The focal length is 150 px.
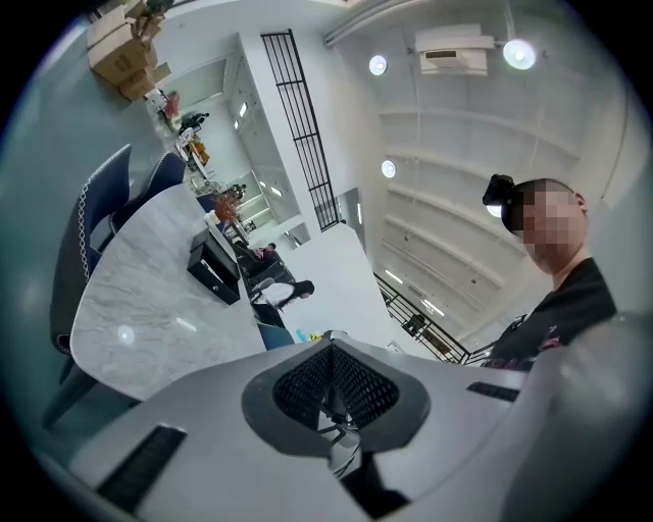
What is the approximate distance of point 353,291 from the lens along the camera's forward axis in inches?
139.79

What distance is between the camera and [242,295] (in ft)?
2.55

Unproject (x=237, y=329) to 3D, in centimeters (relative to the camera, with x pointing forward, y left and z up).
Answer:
(49.7, 34.0, -25.3)

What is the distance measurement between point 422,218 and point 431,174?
159.4 centimetres

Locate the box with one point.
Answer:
[211,270]

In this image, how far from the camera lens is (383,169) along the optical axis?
13.305 feet

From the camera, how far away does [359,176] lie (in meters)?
4.82

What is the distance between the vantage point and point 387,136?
4026 millimetres

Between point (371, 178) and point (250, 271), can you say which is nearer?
point (250, 271)

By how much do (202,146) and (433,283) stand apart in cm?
995.8

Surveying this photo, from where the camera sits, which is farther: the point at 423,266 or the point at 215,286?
the point at 423,266

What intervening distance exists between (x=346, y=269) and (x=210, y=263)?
3.56 meters

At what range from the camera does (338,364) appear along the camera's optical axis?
0.09 metres

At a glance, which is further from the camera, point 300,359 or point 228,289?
point 228,289

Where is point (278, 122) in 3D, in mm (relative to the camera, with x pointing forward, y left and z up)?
(2822, 1208, 3304)

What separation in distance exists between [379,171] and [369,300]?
14.758 feet

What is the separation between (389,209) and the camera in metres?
5.93

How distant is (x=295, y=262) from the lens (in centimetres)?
408.9
